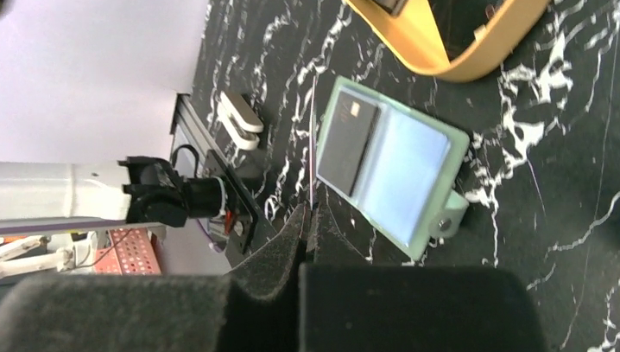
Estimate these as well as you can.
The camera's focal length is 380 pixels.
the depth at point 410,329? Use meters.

0.030 m

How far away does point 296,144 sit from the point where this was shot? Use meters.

0.433 m

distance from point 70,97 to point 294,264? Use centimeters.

75.9 cm

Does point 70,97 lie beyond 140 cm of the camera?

no

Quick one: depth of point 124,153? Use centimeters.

80.3 cm

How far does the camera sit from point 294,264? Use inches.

3.4 in

